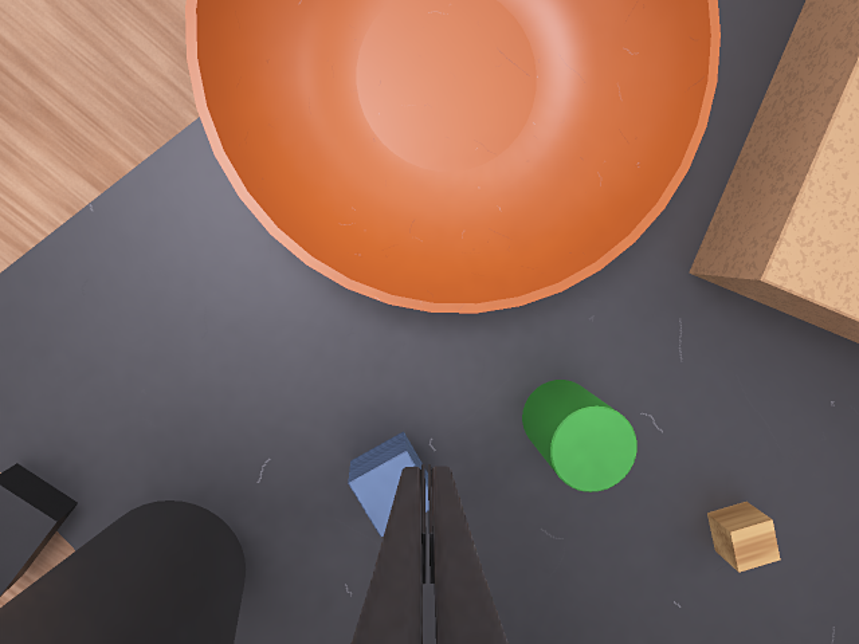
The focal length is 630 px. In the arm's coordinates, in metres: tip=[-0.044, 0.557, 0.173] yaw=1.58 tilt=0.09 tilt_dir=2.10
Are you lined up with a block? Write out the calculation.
Block: pixel (383, 478)
Where the gripper would land: (411, 411)
Offset right in the picture ≈ -0.011 m
Offset up in the picture ≈ -0.017 m
Picture right, in the arm's axes = (cos(yaw), sin(yaw)) = (cos(1.58), sin(1.58)) = (-0.009, 1.000)
Picture up, in the arm's axes = (-sin(yaw), cos(yaw)) = (-1.000, -0.009)
Move = offset right × picture right + offset up × picture up = -0.011 × (-0.009, 1.000) + (-0.017) × (-1.000, -0.009) = (0.017, -0.011) m
Goal = tip + move = (-0.044, 0.557) + (0.017, -0.011) = (-0.027, 0.546) m
Length of the move = √(0.017² + (-0.011)²) = 0.02025 m
Lined up (within 0.02 m)? 0.02025 ≥ 0.02, so no
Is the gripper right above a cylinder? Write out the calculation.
Cylinder: pixel (579, 435)
Where the gripper would land: (411, 411)
Offset right in the picture ≈ 0.053 m
Offset up in the picture ≈ 0.001 m
Picture right, in the arm's axes = (cos(yaw), sin(yaw)) = (cos(1.58), sin(1.58)) = (-0.009, 1.000)
Picture up, in the arm's axes = (-sin(yaw), cos(yaw)) = (-1.000, -0.009)
Move = offset right × picture right + offset up × picture up = 0.053 × (-0.009, 1.000) + 0.001 × (-1.000, -0.009) = (-0.001, 0.053) m
Goal = tip + move = (-0.044, 0.557) + (-0.001, 0.053) = (-0.045, 0.610) m
Length of the move = √((-0.001)² + 0.053²) = 0.053 m
Lined up (within 0.02 m)? 0.053 ≥ 0.02, so no
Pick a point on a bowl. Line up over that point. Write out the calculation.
Bowl: pixel (454, 134)
Where the gripper would land: (411, 411)
Offset right in the picture ≈ 0.018 m
Offset up in the picture ≈ 0.102 m
Picture right, in the arm's axes = (cos(yaw), sin(yaw)) = (cos(1.58), sin(1.58)) = (-0.009, 1.000)
Picture up, in the arm's axes = (-sin(yaw), cos(yaw)) = (-1.000, -0.009)
Move = offset right × picture right + offset up × picture up = 0.018 × (-0.009, 1.000) + 0.102 × (-1.000, -0.009) = (-0.102, 0.017) m
Goal = tip + move = (-0.044, 0.557) + (-0.102, 0.017) = (-0.146, 0.574) m
Length of the move = √((-0.102)² + 0.017²) = 0.103 m
Lined up before the move (within 0.02 m)? 0.103 ≥ 0.02, so no
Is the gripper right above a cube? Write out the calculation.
Cube: pixel (744, 535)
Where the gripper would land: (411, 411)
Offset right in the picture ≈ 0.127 m
Offset up in the picture ≈ -0.049 m
Picture right, in the arm's axes = (cos(yaw), sin(yaw)) = (cos(1.58), sin(1.58)) = (-0.009, 1.000)
Picture up, in the arm's axes = (-sin(yaw), cos(yaw)) = (-1.000, -0.009)
Move = offset right × picture right + offset up × picture up = 0.127 × (-0.009, 1.000) + (-0.049) × (-1.000, -0.009) = (0.048, 0.127) m
Goal = tip + move = (-0.044, 0.557) + (0.048, 0.127) = (0.004, 0.684) m
Length of the move = √(0.048² + 0.127²) = 0.136 m
Lined up (within 0.02 m)? 0.136 ≥ 0.02, so no
